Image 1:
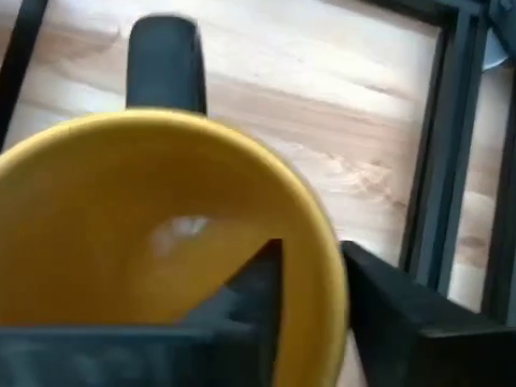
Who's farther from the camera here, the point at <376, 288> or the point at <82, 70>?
The point at <82, 70> sits farther back.
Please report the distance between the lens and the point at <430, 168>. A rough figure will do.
Its depth is about 176 millimetres.
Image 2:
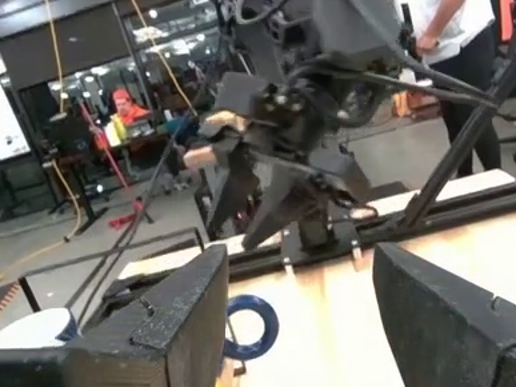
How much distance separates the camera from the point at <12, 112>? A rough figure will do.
Looks like 4530 millimetres.
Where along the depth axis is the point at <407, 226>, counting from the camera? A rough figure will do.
I'd say 676 millimetres.
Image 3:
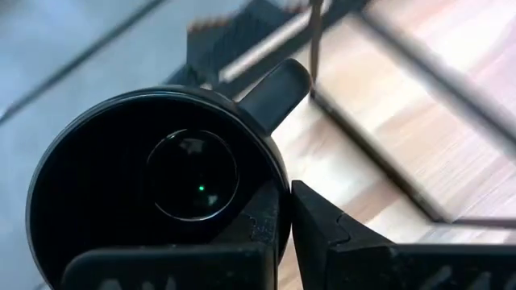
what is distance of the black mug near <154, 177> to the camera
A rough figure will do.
It's roughly 142 millimetres from the lens.
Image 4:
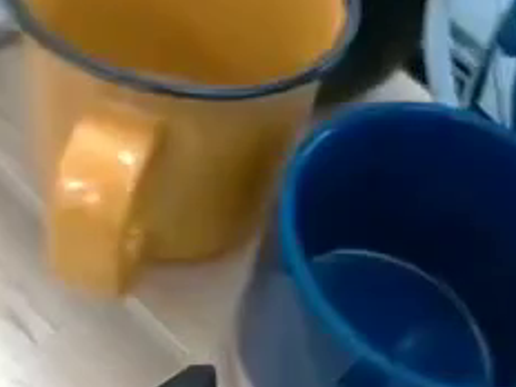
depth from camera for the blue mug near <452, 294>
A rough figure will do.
Depth: 269 millimetres.
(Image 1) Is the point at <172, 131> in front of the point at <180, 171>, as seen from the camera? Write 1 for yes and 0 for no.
1
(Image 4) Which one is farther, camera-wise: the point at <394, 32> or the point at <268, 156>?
My answer is the point at <394, 32>.
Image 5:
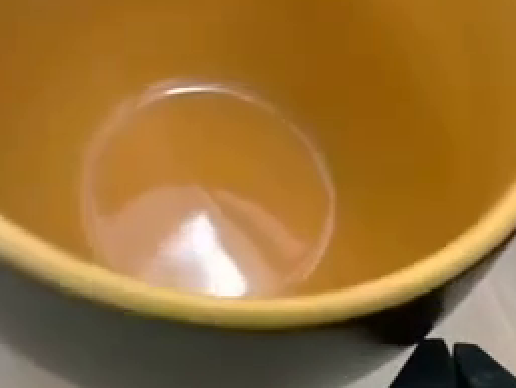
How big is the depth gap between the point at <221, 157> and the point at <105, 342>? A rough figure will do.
Depth difference is 82 millimetres.
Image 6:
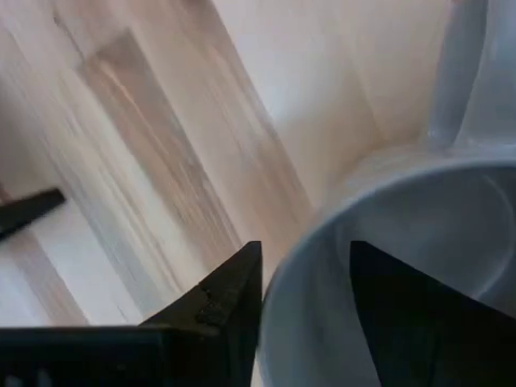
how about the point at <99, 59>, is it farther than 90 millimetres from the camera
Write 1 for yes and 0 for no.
1
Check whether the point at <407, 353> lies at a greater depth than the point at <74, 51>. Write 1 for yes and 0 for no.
0
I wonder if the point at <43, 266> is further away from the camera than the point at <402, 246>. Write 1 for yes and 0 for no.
1
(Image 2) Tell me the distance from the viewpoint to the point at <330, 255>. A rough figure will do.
Its depth is about 679 millimetres.
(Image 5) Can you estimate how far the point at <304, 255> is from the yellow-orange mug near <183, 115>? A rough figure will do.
Just about 44 millimetres.
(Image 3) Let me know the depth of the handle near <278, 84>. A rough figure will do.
Maybe 125 millimetres.
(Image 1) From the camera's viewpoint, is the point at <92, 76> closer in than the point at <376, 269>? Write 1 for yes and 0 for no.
0
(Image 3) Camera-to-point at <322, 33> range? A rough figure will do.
Roughly 351 millimetres from the viewpoint.
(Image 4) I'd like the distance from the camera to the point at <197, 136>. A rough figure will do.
Estimated at 214 millimetres.
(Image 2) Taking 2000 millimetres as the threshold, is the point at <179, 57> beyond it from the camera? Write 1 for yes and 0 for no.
1
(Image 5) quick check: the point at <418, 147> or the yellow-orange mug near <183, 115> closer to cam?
The point at <418, 147> is in front.
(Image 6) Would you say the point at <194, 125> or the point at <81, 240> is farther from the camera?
The point at <81, 240>.
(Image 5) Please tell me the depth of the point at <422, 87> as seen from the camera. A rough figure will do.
The camera is 131 millimetres from the point at <422, 87>.
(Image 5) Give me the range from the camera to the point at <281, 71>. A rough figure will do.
Roughly 157 millimetres.
